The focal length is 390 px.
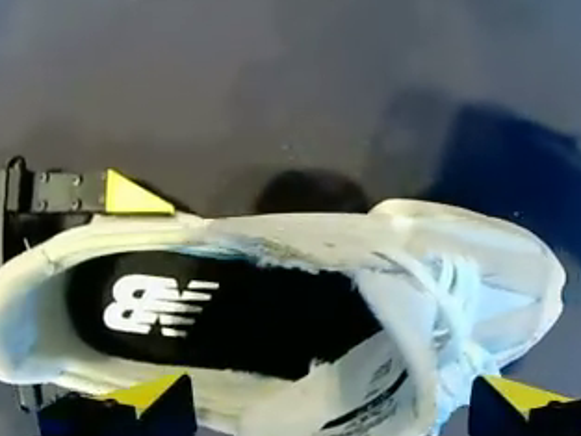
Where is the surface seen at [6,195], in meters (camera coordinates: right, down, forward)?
(-0.147, -0.013, 0.162)

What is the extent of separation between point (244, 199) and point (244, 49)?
0.09 metres

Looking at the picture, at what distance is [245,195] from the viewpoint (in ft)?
0.74

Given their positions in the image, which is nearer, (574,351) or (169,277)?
(169,277)

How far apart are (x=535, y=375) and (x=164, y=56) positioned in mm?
342

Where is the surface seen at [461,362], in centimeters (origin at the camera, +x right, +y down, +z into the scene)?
(7.3, 6.3, 15.0)

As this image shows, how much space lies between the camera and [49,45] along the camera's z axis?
8.63 inches

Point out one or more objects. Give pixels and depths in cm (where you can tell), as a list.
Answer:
- white tongue (362, 410)
- black insole (253, 320): 18.8 cm
- shoe (459, 288): 15.1 cm

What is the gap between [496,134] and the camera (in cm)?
23.3

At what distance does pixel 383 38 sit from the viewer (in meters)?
0.23

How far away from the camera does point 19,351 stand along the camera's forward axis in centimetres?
11.3

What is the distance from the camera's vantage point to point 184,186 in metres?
0.22

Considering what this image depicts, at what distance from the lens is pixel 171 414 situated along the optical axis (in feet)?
0.31

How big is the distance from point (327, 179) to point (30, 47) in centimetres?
23.7

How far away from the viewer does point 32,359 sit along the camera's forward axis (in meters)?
0.12

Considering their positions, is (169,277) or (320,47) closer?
(169,277)

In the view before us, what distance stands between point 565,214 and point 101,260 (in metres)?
0.30
